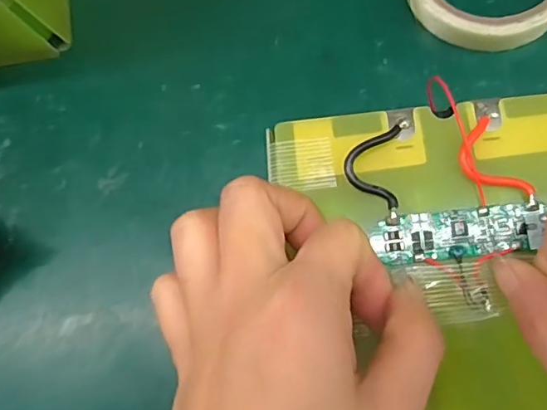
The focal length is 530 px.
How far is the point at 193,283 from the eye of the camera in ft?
0.574

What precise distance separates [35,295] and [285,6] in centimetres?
19.9

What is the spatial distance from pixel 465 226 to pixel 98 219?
0.195 metres

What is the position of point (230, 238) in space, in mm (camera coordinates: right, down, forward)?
(-12, 10, 171)

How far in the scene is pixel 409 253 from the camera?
0.189m

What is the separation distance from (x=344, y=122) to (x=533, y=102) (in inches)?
3.00

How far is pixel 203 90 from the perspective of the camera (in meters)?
0.300

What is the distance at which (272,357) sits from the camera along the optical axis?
14.4 centimetres

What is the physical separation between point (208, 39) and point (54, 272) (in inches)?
5.73

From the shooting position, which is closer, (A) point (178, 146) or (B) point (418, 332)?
(B) point (418, 332)

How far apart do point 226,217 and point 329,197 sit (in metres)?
0.045

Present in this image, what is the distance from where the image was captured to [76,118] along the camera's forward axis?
1.022 ft

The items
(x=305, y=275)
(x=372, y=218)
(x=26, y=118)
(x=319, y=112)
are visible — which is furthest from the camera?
(x=26, y=118)

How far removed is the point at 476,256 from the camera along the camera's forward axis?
183 mm

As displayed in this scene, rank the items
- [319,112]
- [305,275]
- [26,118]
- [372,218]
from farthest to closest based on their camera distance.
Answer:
[26,118]
[319,112]
[372,218]
[305,275]

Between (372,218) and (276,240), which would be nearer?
(276,240)

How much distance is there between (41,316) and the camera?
30.0 cm

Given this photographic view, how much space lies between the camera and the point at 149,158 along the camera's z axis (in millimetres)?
298

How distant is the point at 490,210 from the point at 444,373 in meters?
0.059

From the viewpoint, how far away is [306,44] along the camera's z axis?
29.3 centimetres

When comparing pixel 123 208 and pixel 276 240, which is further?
pixel 123 208

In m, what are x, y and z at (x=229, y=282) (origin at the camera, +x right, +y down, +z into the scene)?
(-0.012, 0.022, 0.166)

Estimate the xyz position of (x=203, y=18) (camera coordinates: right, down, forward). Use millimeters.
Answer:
(-40, -108, 310)
